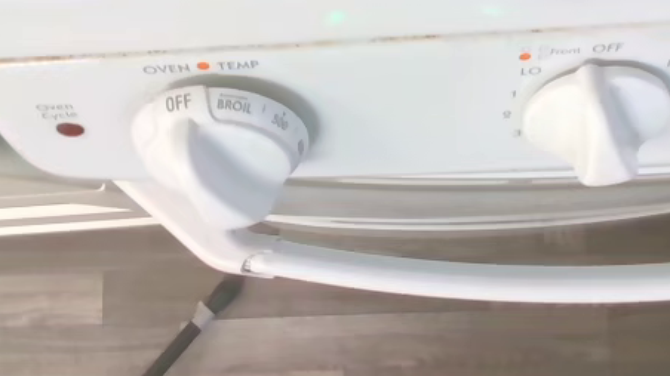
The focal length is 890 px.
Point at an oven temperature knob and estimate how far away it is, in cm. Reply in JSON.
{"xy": [223, 138], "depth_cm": 29.0}
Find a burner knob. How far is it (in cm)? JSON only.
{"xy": [601, 116], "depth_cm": 28.6}
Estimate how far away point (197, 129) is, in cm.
28.7
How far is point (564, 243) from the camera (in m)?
1.147
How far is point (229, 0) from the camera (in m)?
0.268
